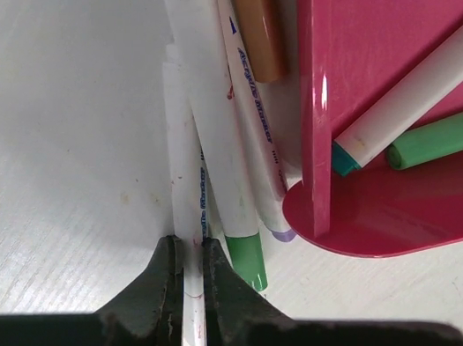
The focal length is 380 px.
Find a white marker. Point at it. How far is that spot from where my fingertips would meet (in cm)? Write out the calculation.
Where the fingertips would meet: at (196, 246), depth: about 14.9 cm
White marker: at (354, 156), depth: about 12.4 cm
Ahead = object depth - fingertip depth = 12.4 - 14.9 = -2.5 cm
Right of the fingertips: about 5.2 cm
Down from the fingertips: about -3.2 cm
Total distance = sqrt(ahead^2 + right^2 + down^2) = sqrt((-2.5)^2 + 5.2^2 + (-3.2)^2) = 6.6 cm
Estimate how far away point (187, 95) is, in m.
0.121
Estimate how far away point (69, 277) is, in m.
0.156
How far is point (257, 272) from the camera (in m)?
0.149
